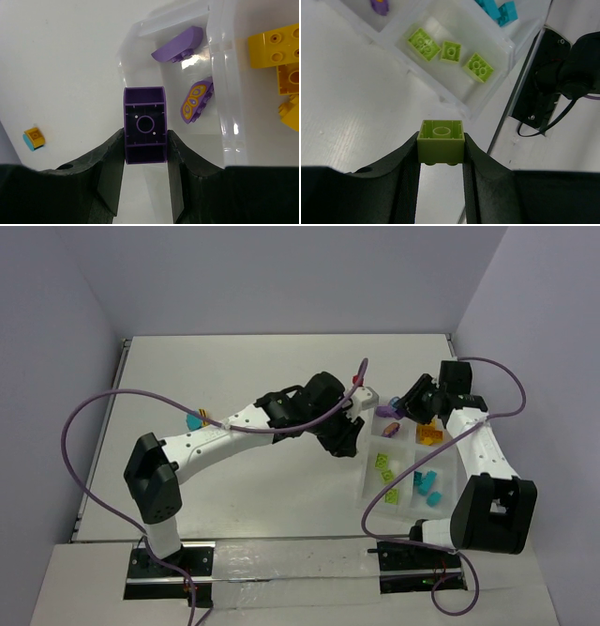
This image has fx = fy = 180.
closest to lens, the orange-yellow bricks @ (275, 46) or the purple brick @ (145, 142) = purple brick
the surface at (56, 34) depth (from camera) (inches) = 14.8
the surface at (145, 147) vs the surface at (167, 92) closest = surface at (145, 147)
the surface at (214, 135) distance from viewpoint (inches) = 10.0
